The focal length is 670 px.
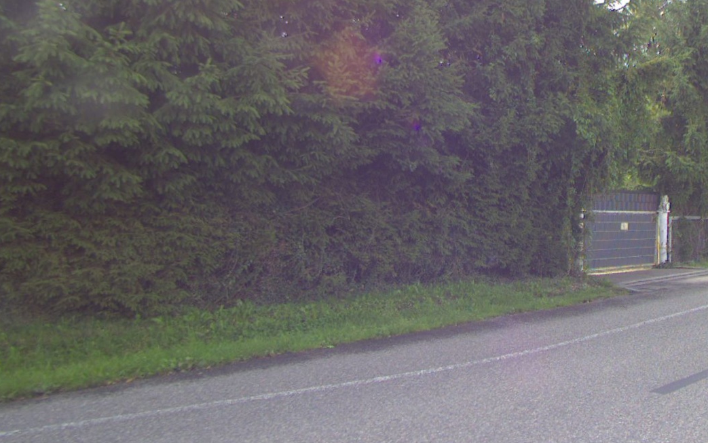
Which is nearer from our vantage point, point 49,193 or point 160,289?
point 49,193

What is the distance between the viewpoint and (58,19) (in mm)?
6962

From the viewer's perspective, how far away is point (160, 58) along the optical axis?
25.7 feet

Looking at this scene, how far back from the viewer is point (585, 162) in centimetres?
1247

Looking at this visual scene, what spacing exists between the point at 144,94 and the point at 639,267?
11017mm

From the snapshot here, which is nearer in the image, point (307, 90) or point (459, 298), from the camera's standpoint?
point (307, 90)

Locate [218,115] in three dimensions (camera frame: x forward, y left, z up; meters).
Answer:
(7.63, 1.45, 1.12)

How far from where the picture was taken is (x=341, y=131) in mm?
8627

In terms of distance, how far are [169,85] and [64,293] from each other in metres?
2.52

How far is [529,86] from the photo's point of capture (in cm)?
1241

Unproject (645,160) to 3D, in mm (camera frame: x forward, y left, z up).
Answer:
(16082, -7415, 1487)

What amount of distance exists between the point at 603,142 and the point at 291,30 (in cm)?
649

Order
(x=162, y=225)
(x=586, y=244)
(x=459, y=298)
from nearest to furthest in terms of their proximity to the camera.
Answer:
(x=162, y=225) → (x=459, y=298) → (x=586, y=244)

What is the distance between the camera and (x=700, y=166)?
15764 mm

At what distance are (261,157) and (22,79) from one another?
2.70 metres

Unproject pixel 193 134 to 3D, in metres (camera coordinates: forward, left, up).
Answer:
(7.60, 1.71, 0.91)

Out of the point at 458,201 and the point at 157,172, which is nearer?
the point at 157,172

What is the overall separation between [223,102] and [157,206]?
155 cm

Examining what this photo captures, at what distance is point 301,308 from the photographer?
9.04 metres

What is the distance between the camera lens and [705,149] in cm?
1586

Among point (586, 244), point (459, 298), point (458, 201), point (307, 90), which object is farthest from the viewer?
point (586, 244)

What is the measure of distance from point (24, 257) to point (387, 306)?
14.6ft

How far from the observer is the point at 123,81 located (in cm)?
738
